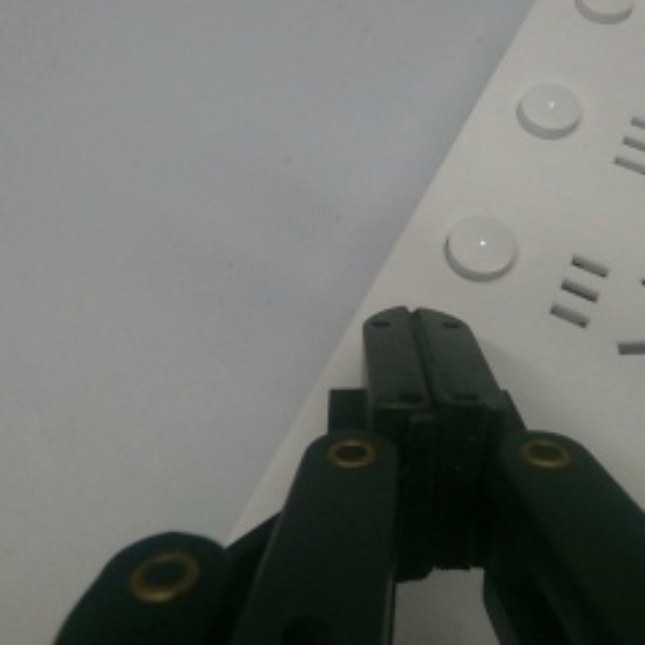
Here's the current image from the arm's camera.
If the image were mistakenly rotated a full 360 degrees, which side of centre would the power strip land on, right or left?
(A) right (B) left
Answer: A
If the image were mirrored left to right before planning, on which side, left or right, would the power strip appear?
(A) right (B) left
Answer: B
